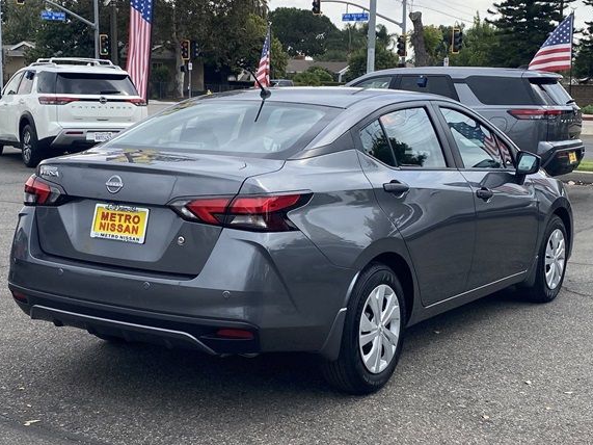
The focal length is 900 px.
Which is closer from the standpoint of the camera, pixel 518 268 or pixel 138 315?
pixel 138 315

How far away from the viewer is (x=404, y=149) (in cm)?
522

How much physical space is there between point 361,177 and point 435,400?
122cm

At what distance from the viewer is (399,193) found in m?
4.89

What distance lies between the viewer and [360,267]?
449cm

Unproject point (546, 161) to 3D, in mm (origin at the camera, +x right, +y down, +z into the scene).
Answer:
(3382, -821, 12136)

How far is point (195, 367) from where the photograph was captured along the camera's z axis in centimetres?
510

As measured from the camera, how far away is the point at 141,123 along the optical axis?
5557 millimetres

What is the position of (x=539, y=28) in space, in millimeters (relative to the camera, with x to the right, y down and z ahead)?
(16203, -12914, 59813)

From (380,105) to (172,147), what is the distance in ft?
4.03

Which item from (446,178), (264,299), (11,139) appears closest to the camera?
(264,299)

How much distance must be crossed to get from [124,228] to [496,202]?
2.66 m

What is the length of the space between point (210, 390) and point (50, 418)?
0.84 m

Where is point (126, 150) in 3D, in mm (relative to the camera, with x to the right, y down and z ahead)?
(-924, -392, 4871)

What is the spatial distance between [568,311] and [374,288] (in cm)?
262

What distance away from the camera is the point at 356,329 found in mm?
4501

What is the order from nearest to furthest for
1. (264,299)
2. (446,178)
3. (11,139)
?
1. (264,299)
2. (446,178)
3. (11,139)

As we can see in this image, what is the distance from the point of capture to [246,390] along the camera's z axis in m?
4.76

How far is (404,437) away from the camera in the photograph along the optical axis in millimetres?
4161

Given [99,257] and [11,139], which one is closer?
[99,257]

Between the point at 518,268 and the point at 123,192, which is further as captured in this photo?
the point at 518,268

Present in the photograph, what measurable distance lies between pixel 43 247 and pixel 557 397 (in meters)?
2.79

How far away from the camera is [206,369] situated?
5069 mm
